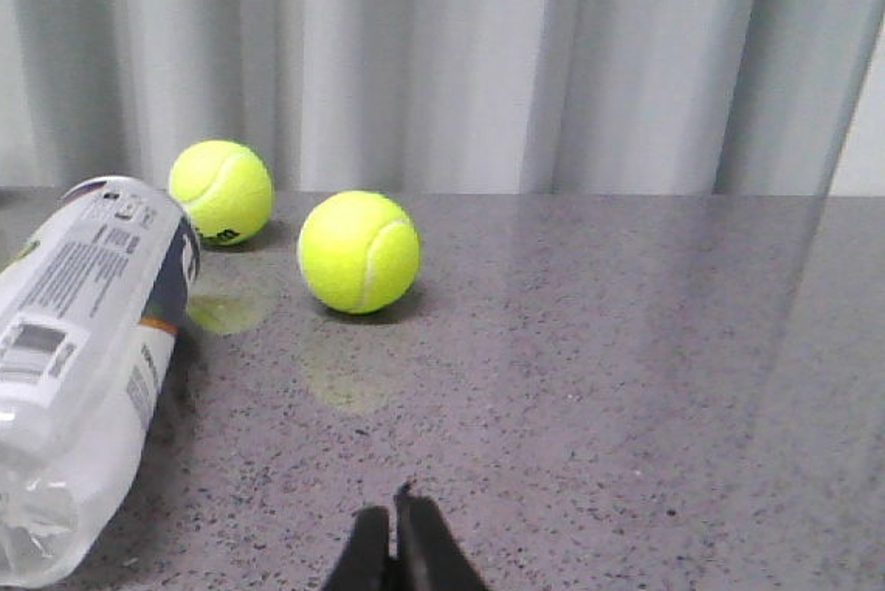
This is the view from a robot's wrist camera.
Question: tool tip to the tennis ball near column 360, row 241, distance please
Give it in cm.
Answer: 30

